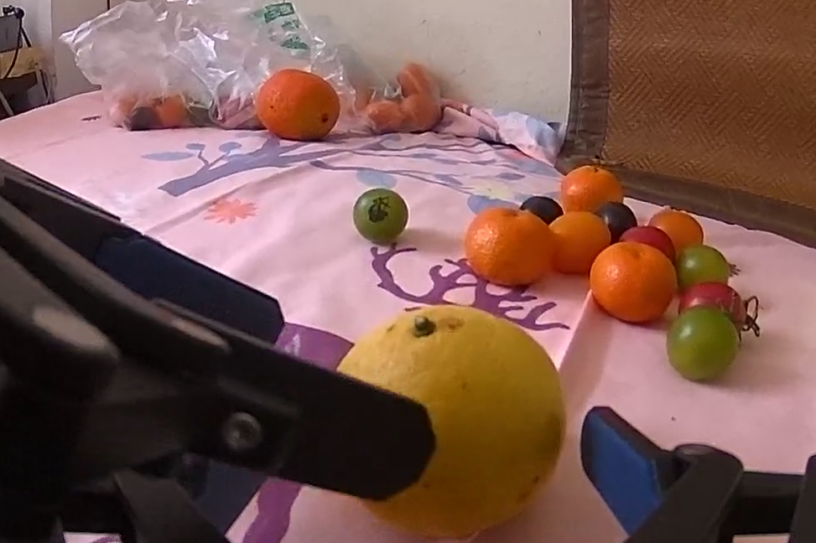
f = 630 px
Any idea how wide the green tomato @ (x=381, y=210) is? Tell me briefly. My estimate is 1.1 in.
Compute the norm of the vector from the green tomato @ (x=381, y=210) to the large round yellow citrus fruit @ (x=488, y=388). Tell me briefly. Just about 7.4 in.
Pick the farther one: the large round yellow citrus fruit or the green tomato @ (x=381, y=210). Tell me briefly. That's the green tomato.
